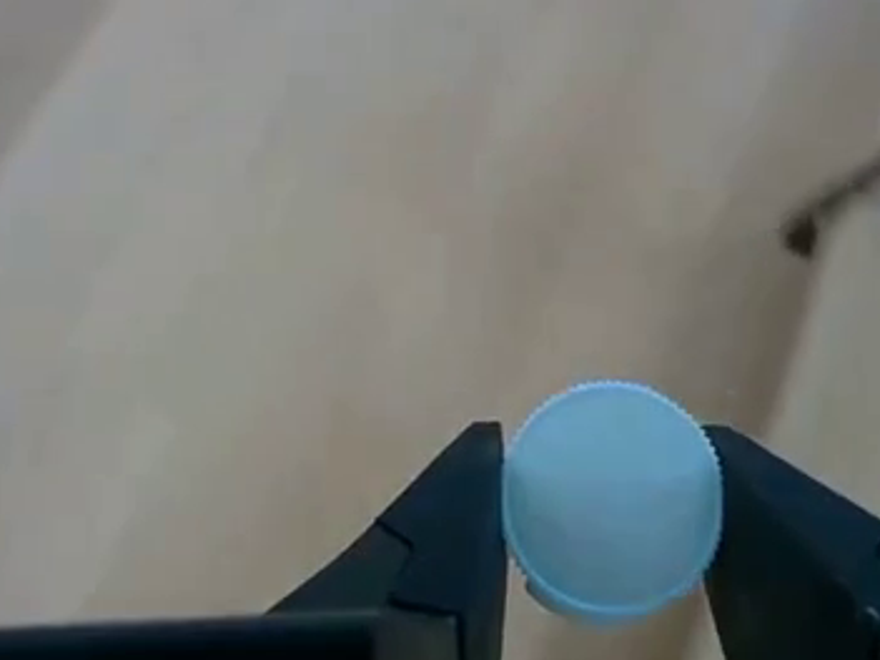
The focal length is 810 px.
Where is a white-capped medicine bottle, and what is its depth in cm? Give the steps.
Pixel: (612, 498)
Edges: (612, 382), (612, 621)
Apparent size = 621 - 382 = 239 px
Actual size ≈ 2.7 cm
Depth = focal length · actual size / apparent size = 810 · 2.7 / 239 = 9.2 cm
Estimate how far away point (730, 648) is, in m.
0.095
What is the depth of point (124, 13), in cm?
29.2
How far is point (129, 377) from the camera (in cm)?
27.2
